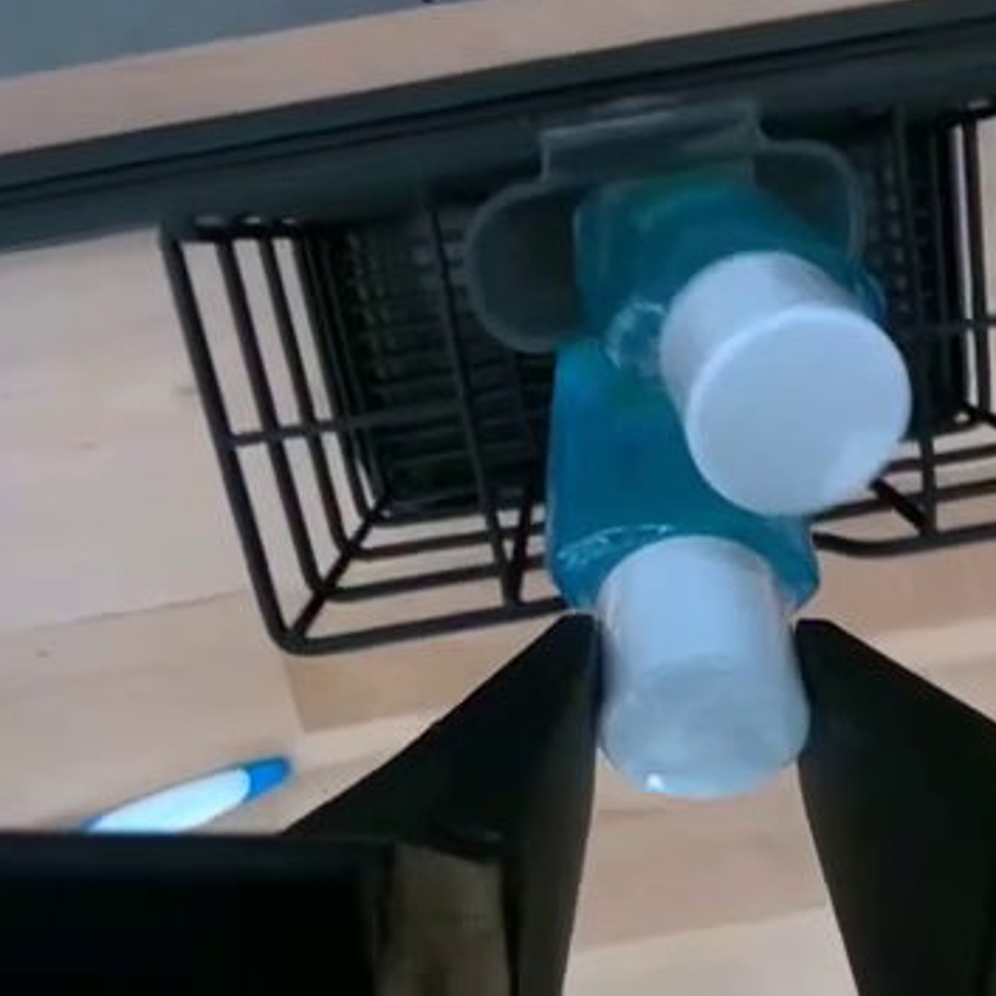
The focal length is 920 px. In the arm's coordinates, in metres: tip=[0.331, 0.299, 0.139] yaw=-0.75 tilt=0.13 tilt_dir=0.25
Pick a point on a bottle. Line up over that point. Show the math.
Bottle: pixel (689, 571)
Where the gripper would land: (691, 656)
Error right in the image ≈ -0.002 m
Error up in the image ≈ 0.012 m
Image right, in the arm's axes = (cos(yaw), sin(yaw)) = (cos(-0.75), sin(-0.75)) = (0.732, -0.682)
Image up, in the arm's axes = (-sin(yaw), cos(yaw)) = (0.682, 0.732)
Move = error right × image right + error up × image up = -0.002 × (0.732, -0.682) + 0.012 × (0.682, 0.732) = (0.007, 0.010) m
Goal = tip + move = (0.331, 0.299) + (0.007, 0.010) = (0.338, 0.309) m
Distance to move = √(0.007² + 0.010²) = 0.012 m
Lined up before moving (within 0.02 m)? 0.012 < 0.02, so yes
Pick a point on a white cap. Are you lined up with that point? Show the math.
White cap: pixel (782, 371)
Where the gripper would land: (691, 656)
Error right in the image ≈ 0.005 m
Error up in the image ≈ 0.035 m
Image right, in the arm's axes = (cos(yaw), sin(yaw)) = (cos(-0.75), sin(-0.75)) = (0.732, -0.682)
Image up, in the arm's axes = (-sin(yaw), cos(yaw)) = (0.682, 0.732)
Move = error right × image right + error up × image up = 0.005 × (0.732, -0.682) + 0.035 × (0.682, 0.732) = (0.028, 0.022) m
Goal = tip + move = (0.331, 0.299) + (0.028, 0.022) = (0.359, 0.321) m
Distance to move = √(0.028² + 0.022²) = 0.036 m
Lined up (within 0.02 m)? 0.036 ≥ 0.02, so no
